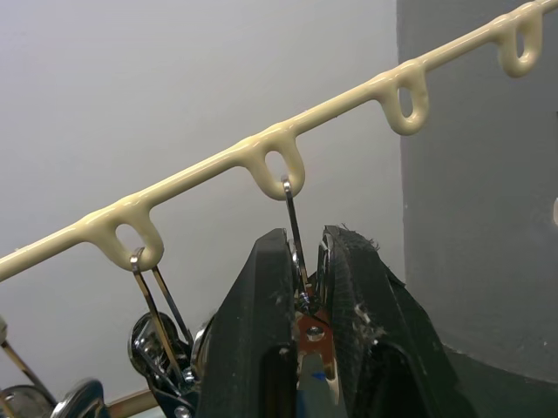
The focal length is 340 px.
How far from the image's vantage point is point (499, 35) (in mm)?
114

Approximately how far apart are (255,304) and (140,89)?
73.3cm

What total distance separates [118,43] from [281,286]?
0.744 metres

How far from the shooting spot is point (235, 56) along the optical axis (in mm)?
728

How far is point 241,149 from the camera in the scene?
102 mm

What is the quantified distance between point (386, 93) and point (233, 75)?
0.685m

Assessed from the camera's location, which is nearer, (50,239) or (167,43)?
(50,239)

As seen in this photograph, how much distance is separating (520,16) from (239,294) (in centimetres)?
12.9

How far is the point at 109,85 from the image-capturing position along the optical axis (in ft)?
2.221

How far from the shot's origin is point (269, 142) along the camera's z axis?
105 mm

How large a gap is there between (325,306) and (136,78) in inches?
28.74

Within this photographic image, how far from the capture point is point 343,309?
0.234 ft

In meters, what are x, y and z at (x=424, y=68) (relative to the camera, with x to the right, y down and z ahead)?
(0.048, -0.046, 0.111)

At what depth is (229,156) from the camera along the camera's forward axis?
102 mm

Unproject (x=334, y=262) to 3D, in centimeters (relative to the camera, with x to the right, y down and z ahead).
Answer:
(1.4, 1.4, 8.5)

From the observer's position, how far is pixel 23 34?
0.612 m

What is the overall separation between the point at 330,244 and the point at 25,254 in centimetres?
9.2

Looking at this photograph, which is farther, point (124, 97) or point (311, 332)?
point (124, 97)

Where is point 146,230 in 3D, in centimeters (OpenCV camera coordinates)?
(-4.1, 0.7, 10.6)

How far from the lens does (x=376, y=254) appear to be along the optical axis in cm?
8.1
